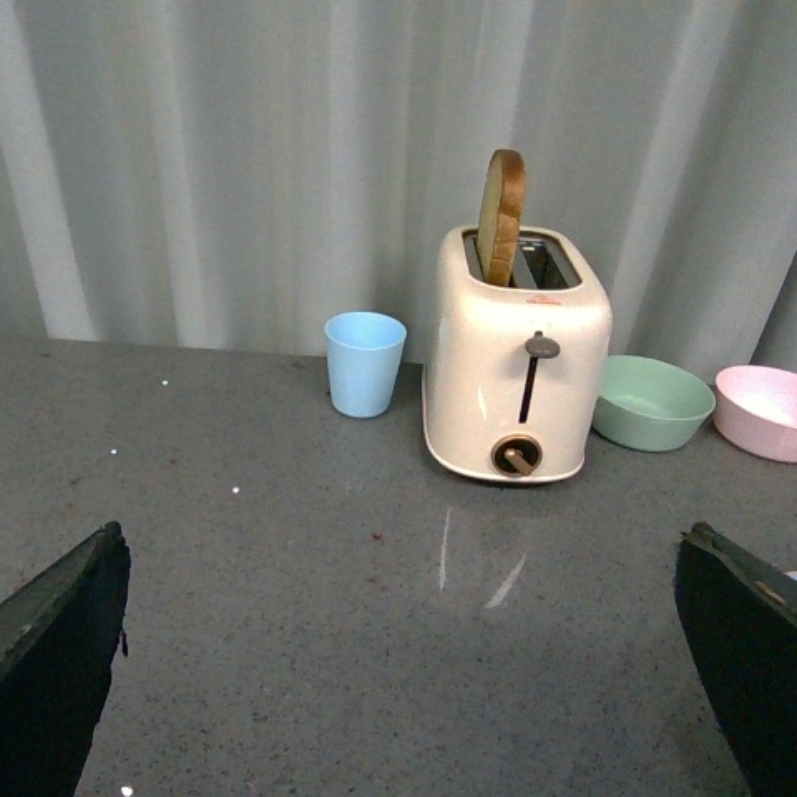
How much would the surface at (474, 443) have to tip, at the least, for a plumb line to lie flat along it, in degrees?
0 degrees.
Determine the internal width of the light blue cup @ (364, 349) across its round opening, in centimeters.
7.1 cm.
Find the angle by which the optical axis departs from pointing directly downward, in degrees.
60 degrees.
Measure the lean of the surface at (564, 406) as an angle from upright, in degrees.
1 degree.
